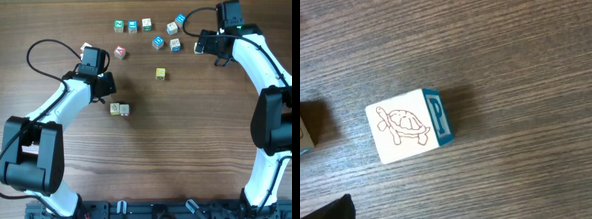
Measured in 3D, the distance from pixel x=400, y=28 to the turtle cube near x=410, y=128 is 6.7cm.
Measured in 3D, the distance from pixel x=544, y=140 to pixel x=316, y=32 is 15.1cm.
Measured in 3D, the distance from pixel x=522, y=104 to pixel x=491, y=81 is 2.2cm.
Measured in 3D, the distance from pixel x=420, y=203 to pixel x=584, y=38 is 13.2cm.
